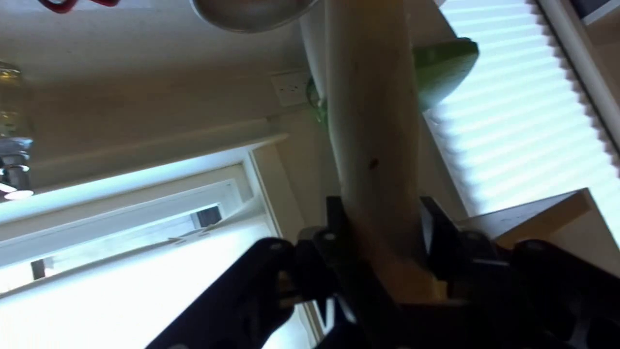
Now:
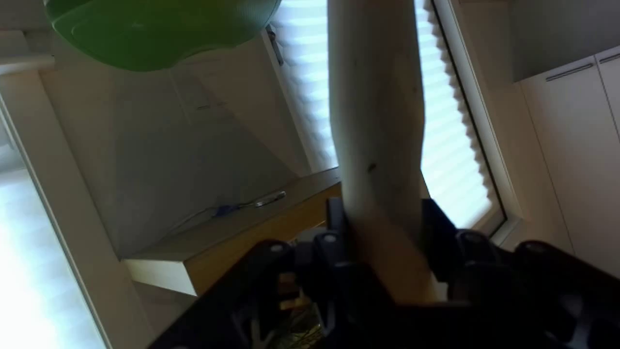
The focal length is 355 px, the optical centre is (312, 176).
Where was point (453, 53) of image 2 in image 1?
[592, 94]
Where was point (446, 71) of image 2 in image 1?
[586, 113]
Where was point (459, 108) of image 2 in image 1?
[607, 150]
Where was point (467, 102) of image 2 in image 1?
[615, 143]
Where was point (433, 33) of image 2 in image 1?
[567, 77]
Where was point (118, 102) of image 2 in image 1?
[321, 163]
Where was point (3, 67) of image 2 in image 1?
[256, 144]
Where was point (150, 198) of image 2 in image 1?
hidden
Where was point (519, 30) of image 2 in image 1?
out of view
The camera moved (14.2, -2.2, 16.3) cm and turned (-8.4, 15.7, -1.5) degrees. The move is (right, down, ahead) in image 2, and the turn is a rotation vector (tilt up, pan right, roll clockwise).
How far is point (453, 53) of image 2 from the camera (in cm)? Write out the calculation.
In image 1: (592, 94)
Lens distortion: small
Corrected for the turn = (592, 94) rotated by (8.4, -15.7, 1.5) degrees = (469, 60)
Shift in x = 469 - 453 = 16 px
Pixels from centre = 469 - 312 = 157 px
Depth = (focal length * move right - pixels from centre * move ahead) / shift = (355 * 14.2 - 157 * 16.3) / 16 = (5041 - 2559.1) / 16 = 2481.9 / 16 = 155.1 cm
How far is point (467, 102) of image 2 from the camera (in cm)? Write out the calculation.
In image 1: (615, 143)
Lens distortion: small
Corrected for the turn = (615, 143) rotated by (8.4, -15.7, 1.5) degrees = (481, 105)
Shift in x = 481 - 467 = 14 px
Pixels from centre = 481 - 312 = 169 px
Depth = (focal length * move right - pixels from centre * move ahead) / shift = (355 * 14.2 - 169 * 16.3) / 14 = (5041 - 2754.7) / 14 = 2286.3 / 14 = 163.3 cm
